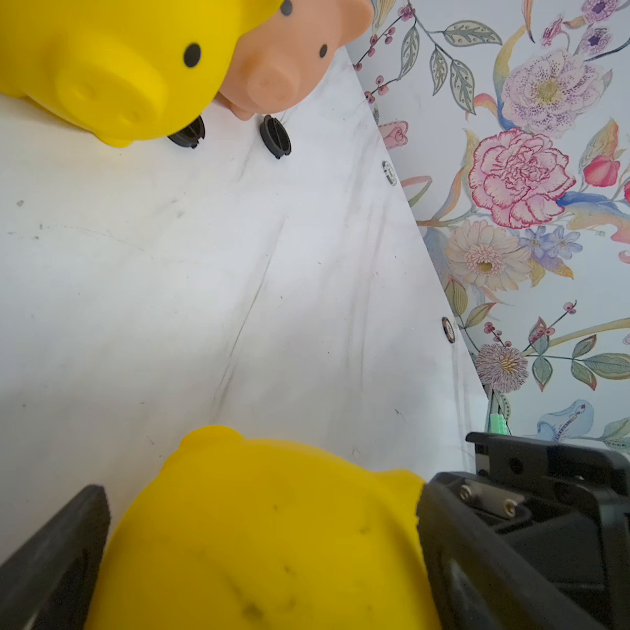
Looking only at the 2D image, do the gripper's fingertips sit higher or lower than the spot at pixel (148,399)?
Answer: lower
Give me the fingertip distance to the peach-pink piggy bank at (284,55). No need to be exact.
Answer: 221 mm
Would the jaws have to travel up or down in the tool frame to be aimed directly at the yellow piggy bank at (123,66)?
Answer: up
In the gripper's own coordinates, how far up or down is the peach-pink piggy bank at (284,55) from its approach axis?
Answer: up 118 mm
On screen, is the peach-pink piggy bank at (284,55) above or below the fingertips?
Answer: above
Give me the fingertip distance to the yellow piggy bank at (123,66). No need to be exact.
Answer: 132 mm
